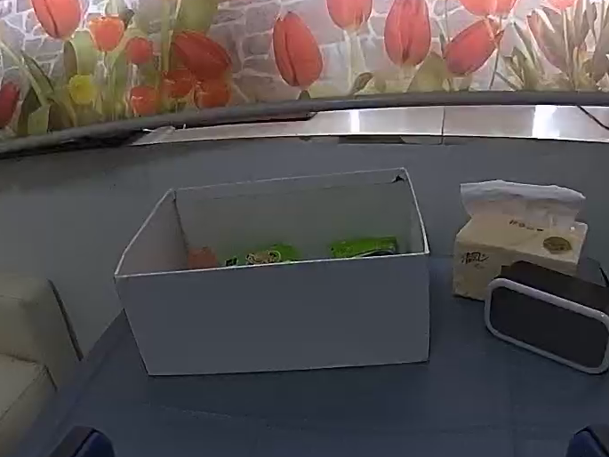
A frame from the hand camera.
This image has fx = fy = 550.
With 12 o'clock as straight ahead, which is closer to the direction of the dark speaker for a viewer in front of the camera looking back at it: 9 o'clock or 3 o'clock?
9 o'clock
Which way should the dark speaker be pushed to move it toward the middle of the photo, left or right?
left
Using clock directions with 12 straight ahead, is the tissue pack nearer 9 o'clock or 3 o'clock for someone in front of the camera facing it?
9 o'clock
